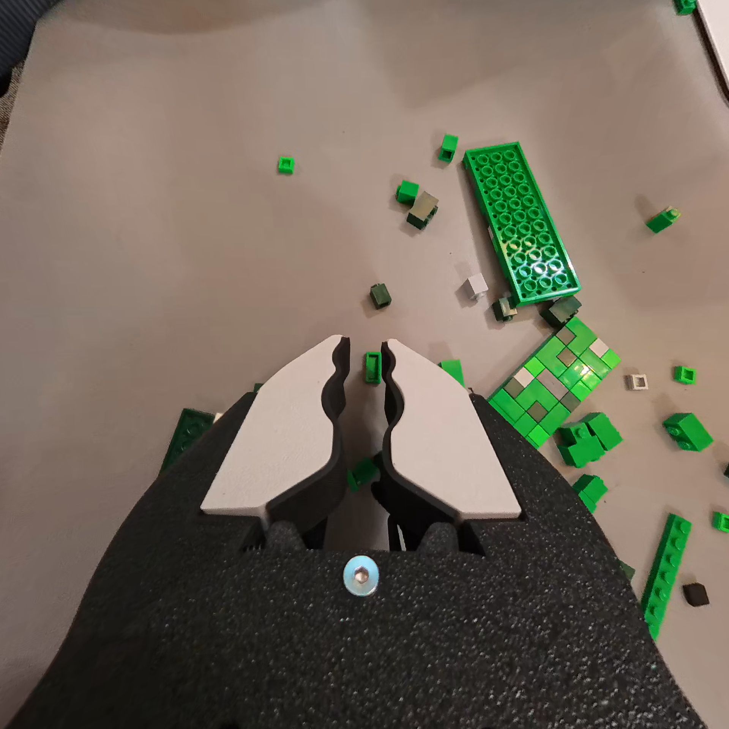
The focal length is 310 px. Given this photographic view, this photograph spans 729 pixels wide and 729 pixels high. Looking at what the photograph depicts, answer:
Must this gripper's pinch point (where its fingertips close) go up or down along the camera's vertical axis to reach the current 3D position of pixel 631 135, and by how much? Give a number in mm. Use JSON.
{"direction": "up", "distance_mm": 131}

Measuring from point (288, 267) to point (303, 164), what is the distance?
6.5 cm

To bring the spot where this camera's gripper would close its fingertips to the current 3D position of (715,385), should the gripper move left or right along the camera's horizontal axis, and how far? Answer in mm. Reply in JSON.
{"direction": "right", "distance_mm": 186}

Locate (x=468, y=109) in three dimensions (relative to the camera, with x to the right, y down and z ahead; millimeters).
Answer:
(64, -157, 188)

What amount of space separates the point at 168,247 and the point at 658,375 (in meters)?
0.272

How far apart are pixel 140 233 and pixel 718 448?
325 mm

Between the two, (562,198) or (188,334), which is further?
(562,198)

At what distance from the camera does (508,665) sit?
41mm

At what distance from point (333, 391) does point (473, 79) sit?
0.731 feet

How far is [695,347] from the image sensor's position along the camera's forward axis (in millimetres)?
166

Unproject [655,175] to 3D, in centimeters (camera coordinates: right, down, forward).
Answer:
(17.5, -11.4, 18.4)

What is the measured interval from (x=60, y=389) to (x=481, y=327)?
0.217 metres

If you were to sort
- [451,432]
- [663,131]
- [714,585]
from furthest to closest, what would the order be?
1. [663,131]
2. [714,585]
3. [451,432]

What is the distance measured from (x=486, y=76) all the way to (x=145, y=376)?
268 millimetres

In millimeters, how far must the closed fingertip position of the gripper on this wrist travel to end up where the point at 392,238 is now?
69

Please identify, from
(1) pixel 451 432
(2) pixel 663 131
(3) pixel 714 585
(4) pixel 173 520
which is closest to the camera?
(4) pixel 173 520

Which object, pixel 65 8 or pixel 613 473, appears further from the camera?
pixel 65 8

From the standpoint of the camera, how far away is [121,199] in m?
0.171

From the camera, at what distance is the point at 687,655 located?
140mm

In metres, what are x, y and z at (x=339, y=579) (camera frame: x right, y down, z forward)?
(-0.004, 0.034, 0.049)

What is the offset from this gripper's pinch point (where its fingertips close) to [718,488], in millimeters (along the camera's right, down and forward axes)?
(177, 72, 10)

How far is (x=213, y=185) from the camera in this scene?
0.174 m

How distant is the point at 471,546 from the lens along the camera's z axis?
2.39 inches

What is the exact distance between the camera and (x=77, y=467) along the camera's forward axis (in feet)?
0.479

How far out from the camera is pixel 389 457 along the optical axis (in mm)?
74

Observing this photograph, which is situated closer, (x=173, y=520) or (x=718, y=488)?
(x=173, y=520)

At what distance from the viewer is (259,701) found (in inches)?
1.49
